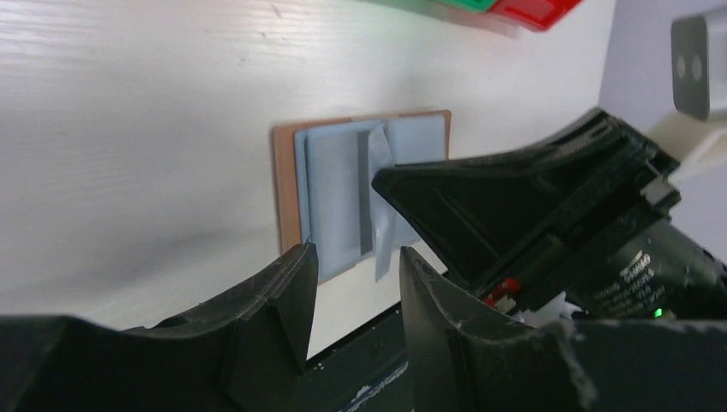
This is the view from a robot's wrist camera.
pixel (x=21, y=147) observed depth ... 0.129 m
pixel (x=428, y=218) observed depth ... 0.199 m
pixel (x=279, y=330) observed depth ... 0.090 m
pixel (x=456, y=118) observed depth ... 0.327 m
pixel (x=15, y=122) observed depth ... 0.127 m
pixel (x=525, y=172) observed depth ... 0.164 m
